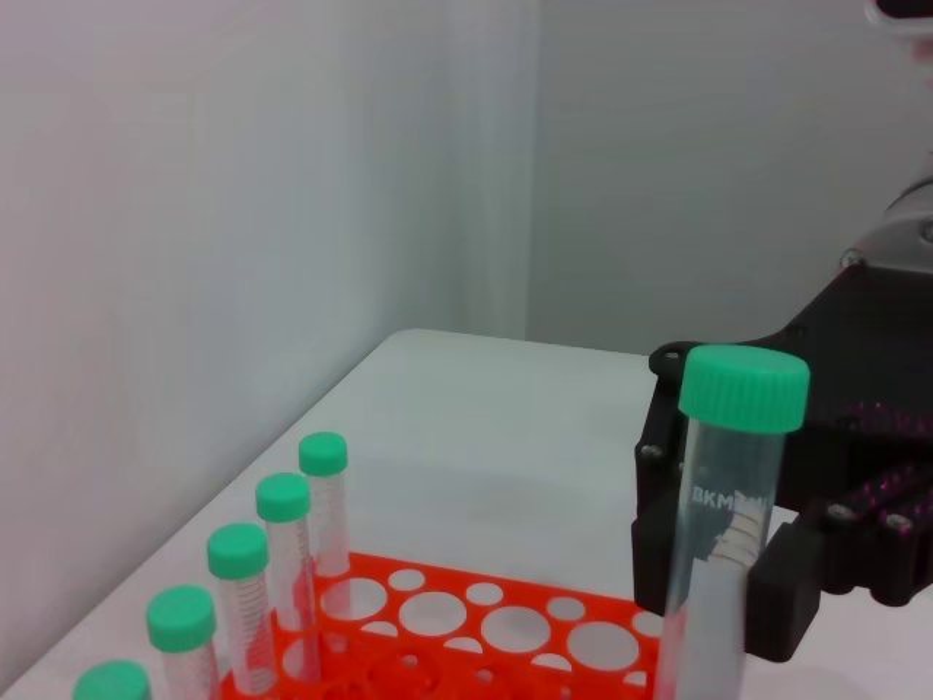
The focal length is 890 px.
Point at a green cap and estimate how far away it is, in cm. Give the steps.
Pixel: (180, 616)
Edge pixels: (181, 586), (181, 652)
Size in the image = 652 − 586 = 66 px
Physical size ≈ 2.1 cm
Distance from the camera = focal length × physical size / size in the image = 890 × 2.1 / 66 = 28.3 cm
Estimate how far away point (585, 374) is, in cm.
69.4
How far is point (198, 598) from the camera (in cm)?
28.5
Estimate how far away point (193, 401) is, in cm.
52.1
